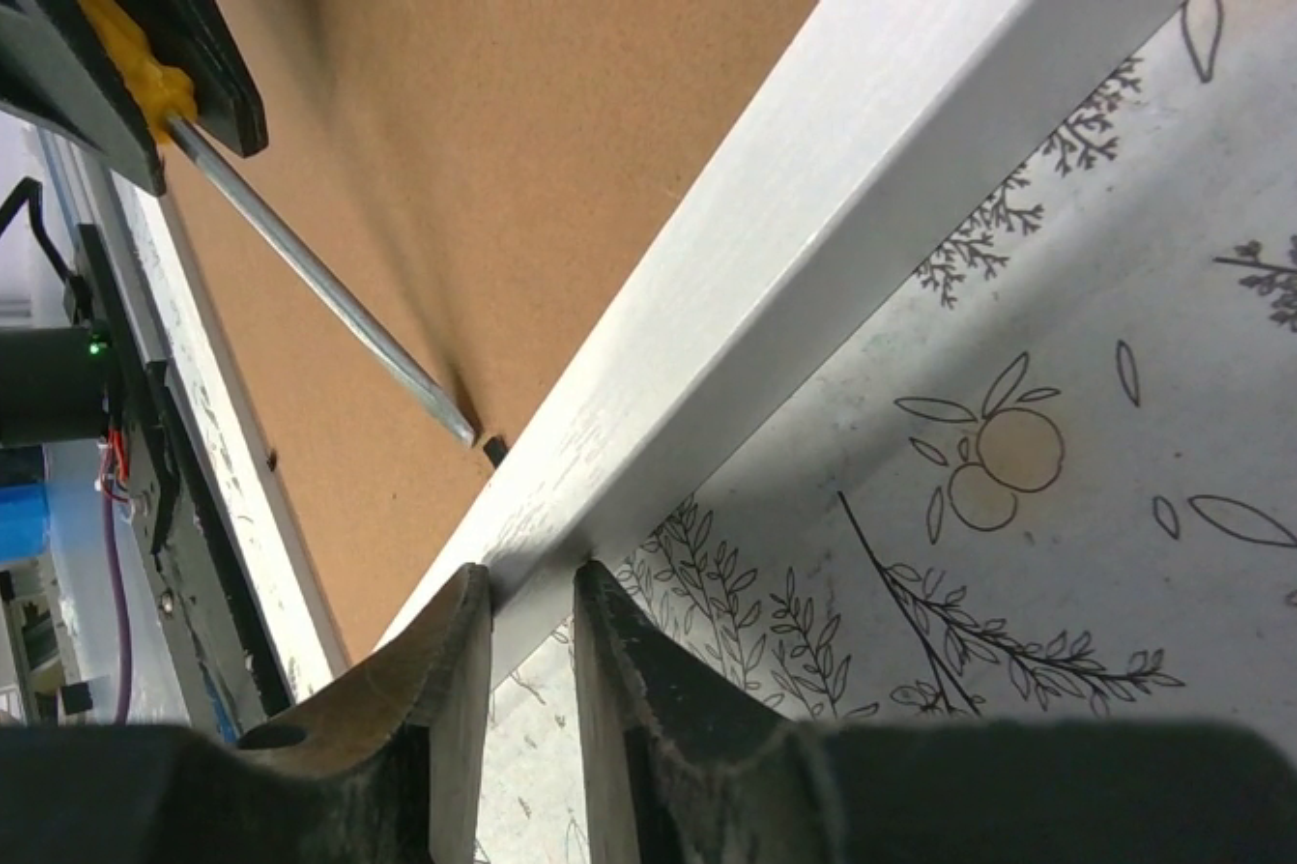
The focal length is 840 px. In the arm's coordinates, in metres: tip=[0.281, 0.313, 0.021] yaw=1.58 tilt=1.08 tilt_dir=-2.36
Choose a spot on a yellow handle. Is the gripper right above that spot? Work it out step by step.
Yellow handle: at (157, 82)
Going straight down, the gripper lands at: (533, 576)
Gap right in the image: about -0.071 m
Gap up in the image: about 0.092 m
Image right, in the arm's axes = (cos(yaw), sin(yaw)) = (cos(1.58), sin(1.58)) = (-0.009, 1.000)
Image up, in the arm's axes = (-sin(yaw), cos(yaw)) = (-1.000, -0.009)
Move = gap right * image right + gap up * image up = -0.071 * (-0.009, 1.000) + 0.092 * (-1.000, -0.009) = (-0.091, -0.072) m
New position = tip + move = (0.281, 0.313) + (-0.091, -0.072) = (0.190, 0.241) m
Length of the move = sqrt((-0.091)^2 + (-0.072)^2) = 0.116 m
Lined up (within 0.02 m)? 0.116 >= 0.02, so no
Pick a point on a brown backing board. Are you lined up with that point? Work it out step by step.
Brown backing board: at (497, 130)
Going straight down, the gripper lands at: (533, 576)
Gap right in the image: about -0.003 m
Gap up in the image: about 0.075 m
Image right, in the arm's axes = (cos(yaw), sin(yaw)) = (cos(1.58), sin(1.58)) = (-0.009, 1.000)
Image up, in the arm's axes = (-sin(yaw), cos(yaw)) = (-1.000, -0.009)
Move = gap right * image right + gap up * image up = -0.003 * (-0.009, 1.000) + 0.075 * (-1.000, -0.009) = (-0.075, -0.004) m
New position = tip + move = (0.281, 0.313) + (-0.075, -0.004) = (0.206, 0.309) m
Length of the move = sqrt((-0.075)^2 + (-0.004)^2) = 0.075 m
Lined up (within 0.02 m)? 0.075 >= 0.02, so no
